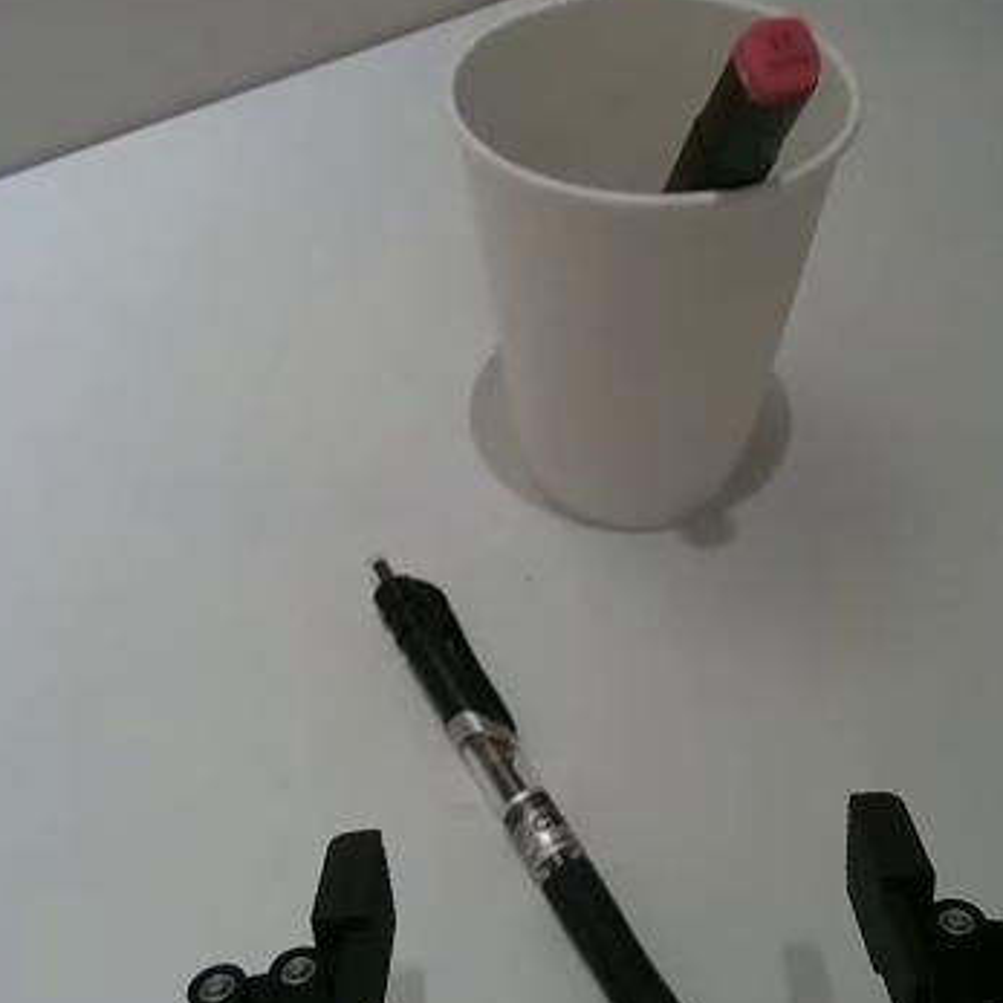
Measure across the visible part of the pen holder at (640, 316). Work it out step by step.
True size ≈ 7.7 cm
Edge pixels: (468, 192), (794, 303)
Size in pixels = √((794 − 468)² + (303 − 192)²) = 344 px
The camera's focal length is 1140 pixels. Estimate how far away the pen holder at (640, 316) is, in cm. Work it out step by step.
Depth = focal length × true size ÷ size in pixels = 1140 × 7.7 ÷ 344 = 25.5 cm
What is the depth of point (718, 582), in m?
0.297
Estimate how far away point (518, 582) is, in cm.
29.4
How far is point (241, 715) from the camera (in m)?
0.266
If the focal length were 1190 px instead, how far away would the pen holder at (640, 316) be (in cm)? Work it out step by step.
Depth = focal length × true size ÷ size in pixels = 1190 × 7.7 ÷ 344 = 26.6 cm
